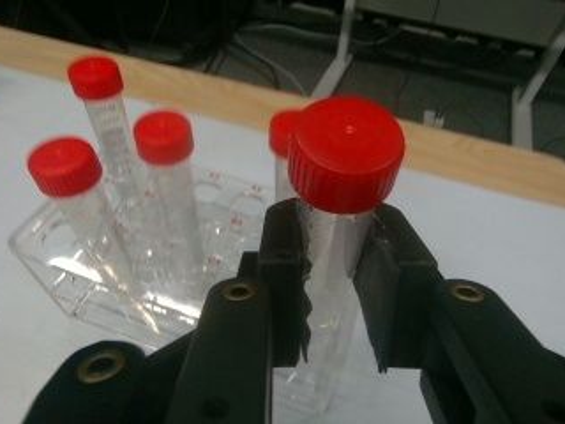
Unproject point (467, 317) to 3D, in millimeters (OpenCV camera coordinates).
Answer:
(31, 17, 63)

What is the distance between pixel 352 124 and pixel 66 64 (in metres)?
0.488

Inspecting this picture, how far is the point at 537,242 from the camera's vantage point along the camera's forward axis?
0.901ft

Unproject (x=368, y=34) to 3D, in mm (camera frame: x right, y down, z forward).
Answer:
(409, -846, 1810)

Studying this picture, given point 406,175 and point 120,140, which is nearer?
point 120,140

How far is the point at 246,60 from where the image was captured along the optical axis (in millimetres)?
1655

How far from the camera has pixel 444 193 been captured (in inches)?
11.98

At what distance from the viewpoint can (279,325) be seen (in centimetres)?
7.9

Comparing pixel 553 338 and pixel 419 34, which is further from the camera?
pixel 419 34

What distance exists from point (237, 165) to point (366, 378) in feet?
0.617

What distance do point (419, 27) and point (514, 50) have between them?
0.457m

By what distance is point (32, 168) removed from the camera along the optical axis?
0.126m

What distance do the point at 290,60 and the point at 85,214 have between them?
5.466 feet

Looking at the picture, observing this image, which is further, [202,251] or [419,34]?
[419,34]

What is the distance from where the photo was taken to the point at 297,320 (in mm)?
79

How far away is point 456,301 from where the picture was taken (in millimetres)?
67

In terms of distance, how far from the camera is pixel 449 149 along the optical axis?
0.372 meters

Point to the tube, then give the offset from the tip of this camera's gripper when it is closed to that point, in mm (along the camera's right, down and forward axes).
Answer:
(334, 257), offset (-1, 3, -30)
